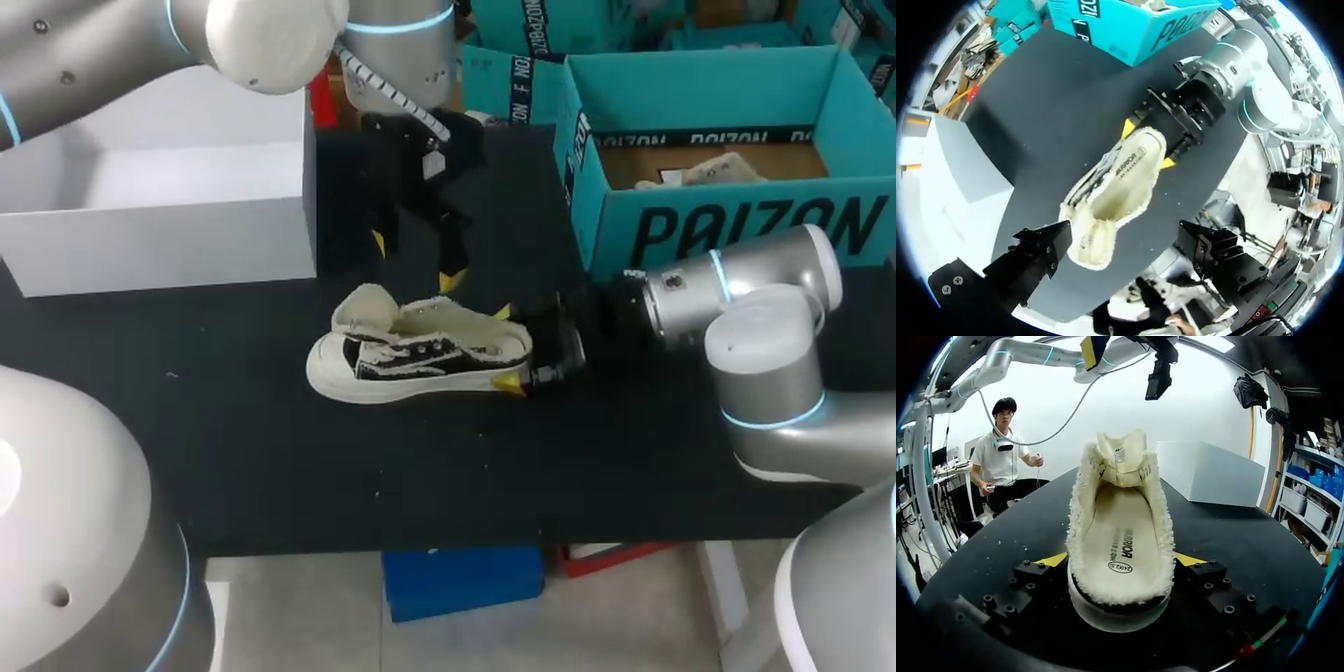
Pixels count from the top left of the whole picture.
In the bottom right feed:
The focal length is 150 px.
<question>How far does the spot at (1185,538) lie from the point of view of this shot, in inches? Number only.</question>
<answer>7</answer>
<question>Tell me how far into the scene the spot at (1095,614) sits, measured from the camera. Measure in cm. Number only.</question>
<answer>6</answer>
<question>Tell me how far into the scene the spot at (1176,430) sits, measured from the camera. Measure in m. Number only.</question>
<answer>1.20</answer>
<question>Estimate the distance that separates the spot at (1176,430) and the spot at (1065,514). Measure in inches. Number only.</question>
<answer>53</answer>
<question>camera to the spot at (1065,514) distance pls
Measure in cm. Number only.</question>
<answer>22</answer>
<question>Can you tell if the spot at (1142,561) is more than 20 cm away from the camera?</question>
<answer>No.</answer>
